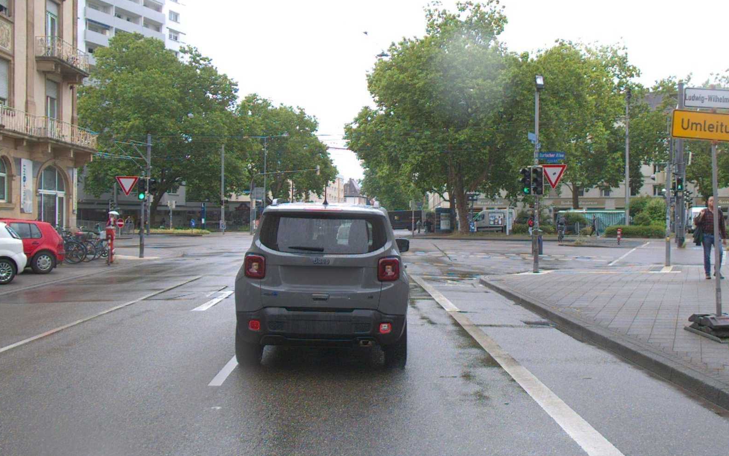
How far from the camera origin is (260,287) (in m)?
7.06

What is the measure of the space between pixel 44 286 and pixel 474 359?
13.8 meters

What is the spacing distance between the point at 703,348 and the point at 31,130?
30.8 meters

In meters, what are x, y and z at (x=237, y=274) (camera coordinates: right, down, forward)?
(-1.19, 0.42, 7.12)

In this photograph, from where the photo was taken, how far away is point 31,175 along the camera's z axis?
33.4 metres

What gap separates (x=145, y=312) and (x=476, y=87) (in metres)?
52.3

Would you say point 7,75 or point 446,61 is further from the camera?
point 446,61

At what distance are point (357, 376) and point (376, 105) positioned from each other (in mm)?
63469

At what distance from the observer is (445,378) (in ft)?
23.9

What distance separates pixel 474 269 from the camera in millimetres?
24725

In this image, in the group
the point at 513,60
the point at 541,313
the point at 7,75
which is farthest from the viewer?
the point at 513,60

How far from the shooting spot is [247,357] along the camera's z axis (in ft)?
23.3

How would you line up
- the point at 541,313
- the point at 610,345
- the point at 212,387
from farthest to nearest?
the point at 541,313 → the point at 610,345 → the point at 212,387

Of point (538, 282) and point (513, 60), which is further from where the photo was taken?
point (513, 60)

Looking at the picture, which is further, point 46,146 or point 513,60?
point 513,60

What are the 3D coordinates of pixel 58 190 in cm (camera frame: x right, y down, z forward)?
(-1487, -174, 3696)

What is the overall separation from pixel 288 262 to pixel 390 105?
6580 cm

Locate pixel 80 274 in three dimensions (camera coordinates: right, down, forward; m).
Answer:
(-8.15, 1.27, 21.86)

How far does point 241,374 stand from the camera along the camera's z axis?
735 cm

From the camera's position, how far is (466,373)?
7.71 m

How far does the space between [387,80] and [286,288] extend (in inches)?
2350

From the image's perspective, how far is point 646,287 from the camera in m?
15.5

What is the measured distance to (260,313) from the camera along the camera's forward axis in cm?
708
